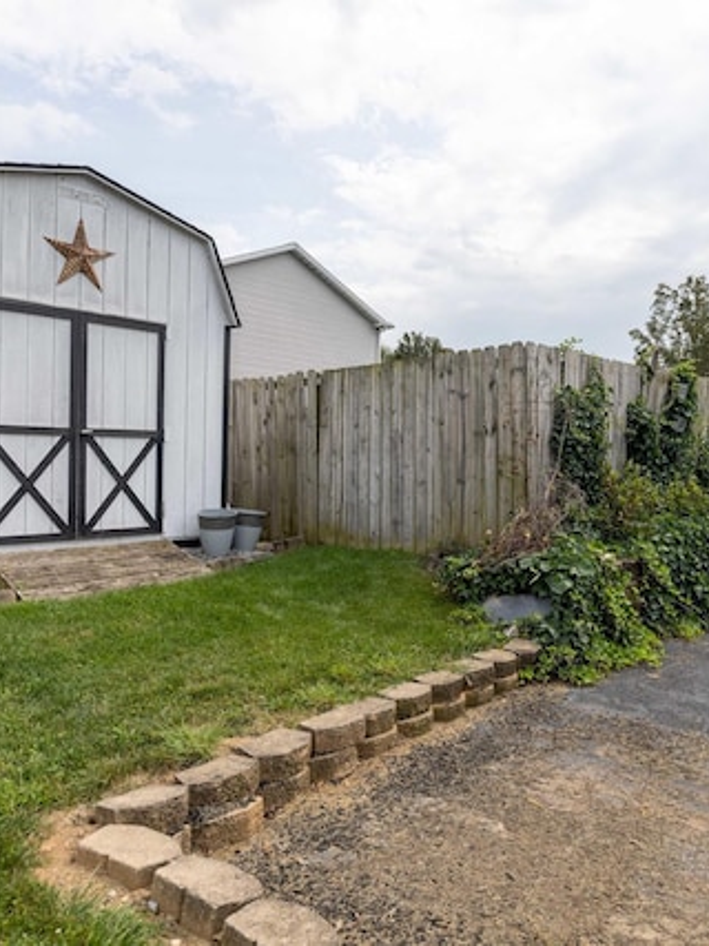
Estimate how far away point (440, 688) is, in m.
3.52
